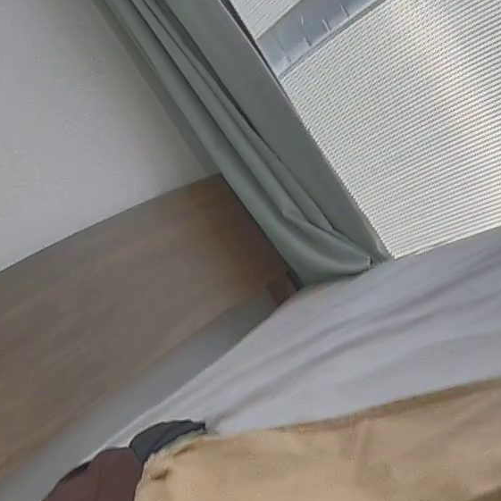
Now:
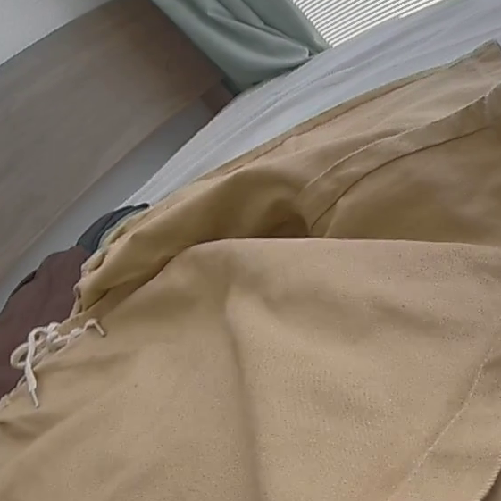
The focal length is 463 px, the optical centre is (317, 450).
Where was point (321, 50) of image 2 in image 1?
[382, 260]
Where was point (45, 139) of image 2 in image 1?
[117, 309]
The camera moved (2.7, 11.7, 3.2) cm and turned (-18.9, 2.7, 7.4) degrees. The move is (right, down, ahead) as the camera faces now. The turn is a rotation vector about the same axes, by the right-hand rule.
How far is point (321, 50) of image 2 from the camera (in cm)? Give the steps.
In image 1: (382, 260)
Lens distortion: too large to triangulate
Depth by eye ≈ 101.1 cm
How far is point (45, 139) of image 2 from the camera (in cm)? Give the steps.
In image 1: (117, 309)
Lens distortion: too large to triangulate
Depth by eye ≈ 87.3 cm
